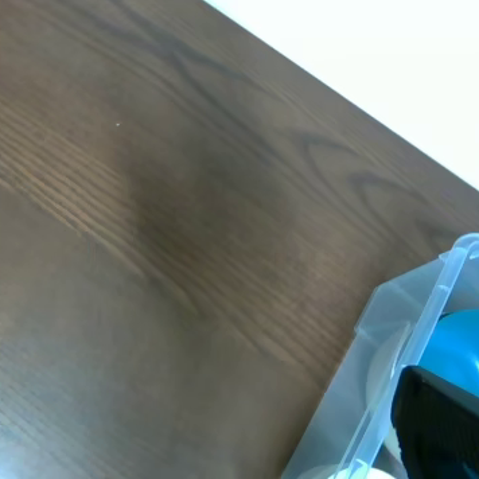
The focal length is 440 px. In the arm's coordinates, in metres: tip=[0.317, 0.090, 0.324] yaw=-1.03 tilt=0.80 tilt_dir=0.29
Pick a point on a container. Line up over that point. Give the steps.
Container: pixel (476, 277)
Where the gripper would land: (83, 379)
Error right in the picture ≈ 0.348 m
Error up in the picture ≈ 0.094 m
Picture right, in the arm's axes = (cos(yaw), sin(yaw)) = (cos(-1.03), sin(-1.03)) = (0.515, -0.857)
Picture up, in the arm's axes = (-sin(yaw), cos(yaw)) = (0.857, 0.515)
Move = error right × picture right + error up × picture up = 0.348 × (0.515, -0.857) + 0.094 × (0.857, 0.515) = (0.260, -0.250) m
Goal = tip + move = (0.317, 0.090) + (0.260, -0.250) = (0.577, -0.160) m
Length of the move = √(0.260² + (-0.250)²) = 0.361 m
Lined up before the move (within 0.02 m)? 0.361 ≥ 0.02, so no
